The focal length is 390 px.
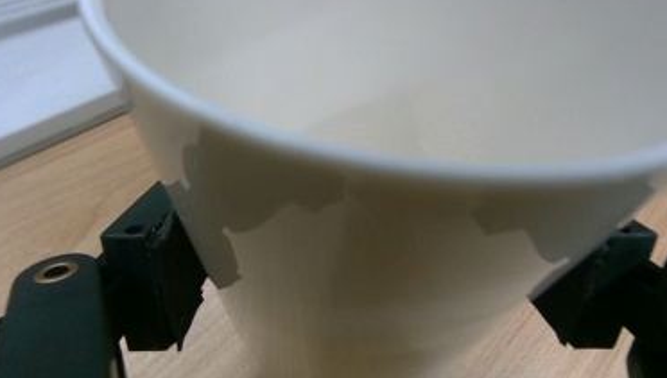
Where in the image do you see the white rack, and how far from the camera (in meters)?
(22, 77), 0.184 meters

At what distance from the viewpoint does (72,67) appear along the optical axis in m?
0.19

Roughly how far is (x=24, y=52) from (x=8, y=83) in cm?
2.5

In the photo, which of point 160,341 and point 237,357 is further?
point 237,357

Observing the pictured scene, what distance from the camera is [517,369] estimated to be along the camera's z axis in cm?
13.2

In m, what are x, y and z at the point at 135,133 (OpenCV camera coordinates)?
(-0.095, -0.027, 0.186)

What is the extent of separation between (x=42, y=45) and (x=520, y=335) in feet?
0.85

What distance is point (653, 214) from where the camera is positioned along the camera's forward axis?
0.592 ft

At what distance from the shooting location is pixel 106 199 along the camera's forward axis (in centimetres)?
16.1

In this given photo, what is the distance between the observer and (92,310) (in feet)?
0.19

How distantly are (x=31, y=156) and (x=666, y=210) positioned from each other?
11.52 inches

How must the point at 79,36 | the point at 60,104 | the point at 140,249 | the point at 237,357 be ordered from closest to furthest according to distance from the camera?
the point at 140,249 → the point at 237,357 → the point at 60,104 → the point at 79,36

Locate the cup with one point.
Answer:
(381, 248)

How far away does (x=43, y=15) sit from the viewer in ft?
0.71

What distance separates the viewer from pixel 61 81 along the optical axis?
184 millimetres

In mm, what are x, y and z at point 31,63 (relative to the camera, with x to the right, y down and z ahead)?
(-150, -62, 191)

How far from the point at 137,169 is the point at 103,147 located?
23 millimetres

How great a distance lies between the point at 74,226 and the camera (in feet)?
0.50

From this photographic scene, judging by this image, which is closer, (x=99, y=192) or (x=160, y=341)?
(x=160, y=341)
